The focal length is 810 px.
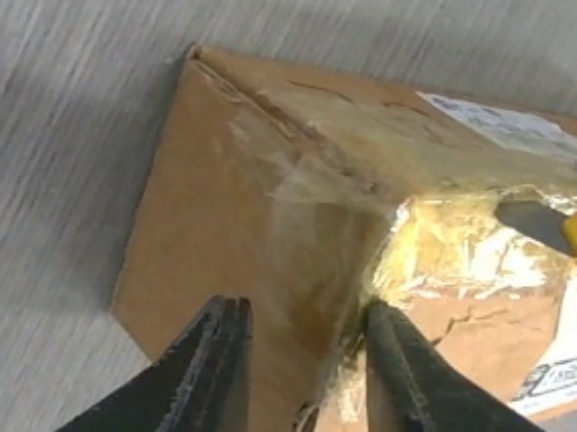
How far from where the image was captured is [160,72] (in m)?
0.18

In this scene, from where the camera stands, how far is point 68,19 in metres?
0.16

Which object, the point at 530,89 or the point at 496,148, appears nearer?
the point at 496,148

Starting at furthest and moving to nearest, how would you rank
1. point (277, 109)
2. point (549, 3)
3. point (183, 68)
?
point (549, 3), point (183, 68), point (277, 109)

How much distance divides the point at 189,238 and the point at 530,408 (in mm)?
105

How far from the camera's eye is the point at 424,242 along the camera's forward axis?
14.4 cm

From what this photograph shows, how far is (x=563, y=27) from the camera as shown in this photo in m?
0.27

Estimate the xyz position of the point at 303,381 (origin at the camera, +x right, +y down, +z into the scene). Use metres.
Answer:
(0.003, 0.030, 0.148)

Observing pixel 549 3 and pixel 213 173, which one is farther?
pixel 549 3

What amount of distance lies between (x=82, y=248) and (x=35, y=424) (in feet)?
0.17

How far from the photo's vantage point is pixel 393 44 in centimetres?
22.2

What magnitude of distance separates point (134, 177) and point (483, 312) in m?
0.09

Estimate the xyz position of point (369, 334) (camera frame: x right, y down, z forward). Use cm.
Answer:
(1.3, 1.8, 12.5)

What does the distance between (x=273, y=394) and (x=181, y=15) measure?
0.08 meters

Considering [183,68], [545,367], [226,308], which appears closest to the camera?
[226,308]

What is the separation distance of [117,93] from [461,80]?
121mm

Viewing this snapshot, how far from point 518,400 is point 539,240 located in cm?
6.2

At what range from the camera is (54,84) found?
163 mm

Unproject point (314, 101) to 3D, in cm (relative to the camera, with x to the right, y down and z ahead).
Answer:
(0.6, -2.5, 17.3)

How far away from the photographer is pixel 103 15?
0.16 meters

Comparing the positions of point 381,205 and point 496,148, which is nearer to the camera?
point 381,205

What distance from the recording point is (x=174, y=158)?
179mm

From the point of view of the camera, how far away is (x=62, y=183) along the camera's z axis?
17.6 cm
